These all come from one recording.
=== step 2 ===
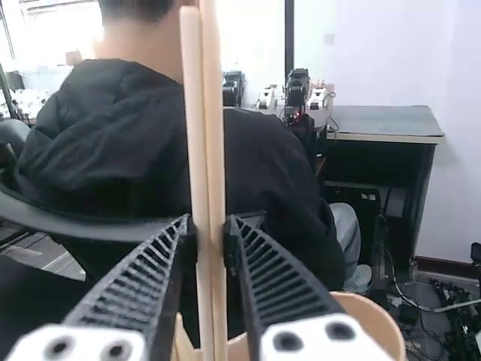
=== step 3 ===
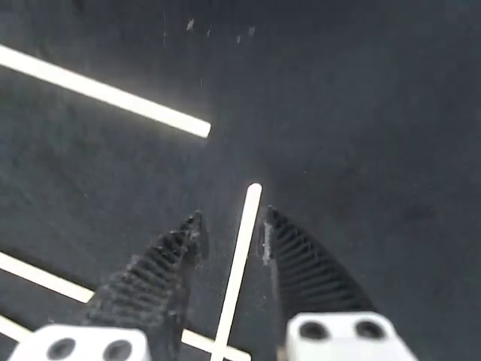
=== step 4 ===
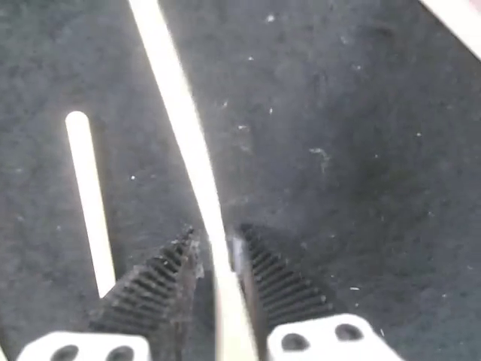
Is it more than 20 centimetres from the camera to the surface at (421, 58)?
No.

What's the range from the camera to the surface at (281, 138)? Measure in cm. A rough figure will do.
11

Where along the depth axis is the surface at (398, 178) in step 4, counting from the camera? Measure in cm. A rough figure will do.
13

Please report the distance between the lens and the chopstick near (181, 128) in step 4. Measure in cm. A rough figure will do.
11

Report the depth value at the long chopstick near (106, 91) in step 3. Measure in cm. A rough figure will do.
15

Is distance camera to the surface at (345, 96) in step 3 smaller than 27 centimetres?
Yes.

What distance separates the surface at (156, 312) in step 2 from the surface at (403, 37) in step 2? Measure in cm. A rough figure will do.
155

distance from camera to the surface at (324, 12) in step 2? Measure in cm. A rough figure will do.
142

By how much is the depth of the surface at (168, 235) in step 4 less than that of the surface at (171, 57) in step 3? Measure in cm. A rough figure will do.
3

